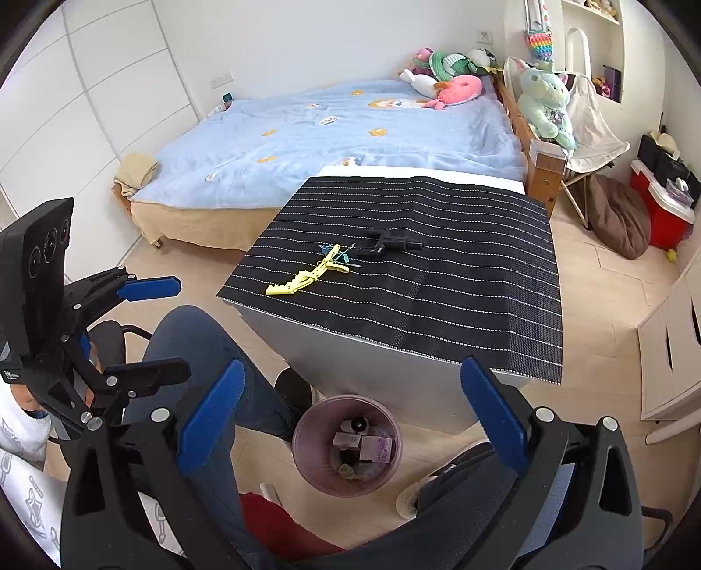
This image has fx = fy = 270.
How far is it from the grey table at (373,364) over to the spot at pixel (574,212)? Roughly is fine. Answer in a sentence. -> The distance separating the grey table at (373,364) and the spot at pixel (574,212) is roughly 128cm.
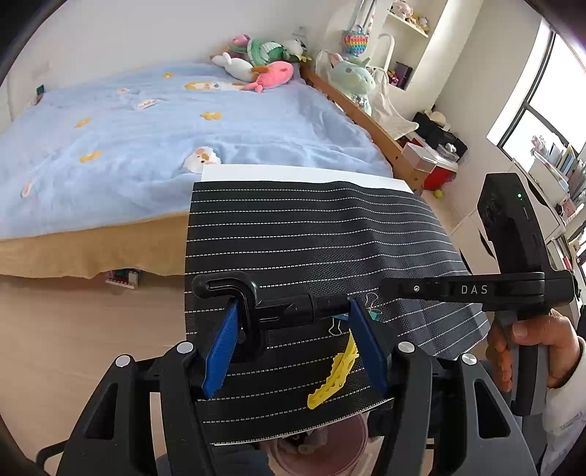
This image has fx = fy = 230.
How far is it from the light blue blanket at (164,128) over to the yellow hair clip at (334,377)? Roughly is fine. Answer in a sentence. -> The distance separating the light blue blanket at (164,128) and the yellow hair clip at (334,377) is roughly 65cm.
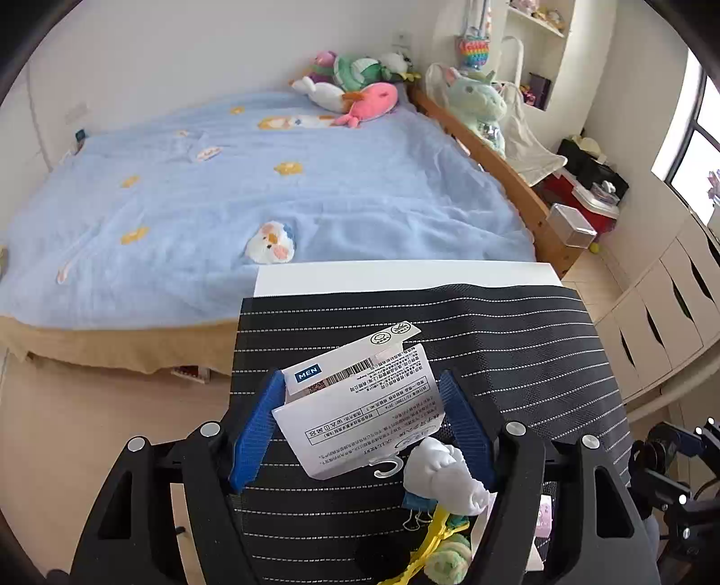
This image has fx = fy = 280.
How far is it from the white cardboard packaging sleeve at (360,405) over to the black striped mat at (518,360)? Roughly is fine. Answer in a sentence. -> The distance separating the white cardboard packaging sleeve at (360,405) and the black striped mat at (518,360) is roughly 21cm.
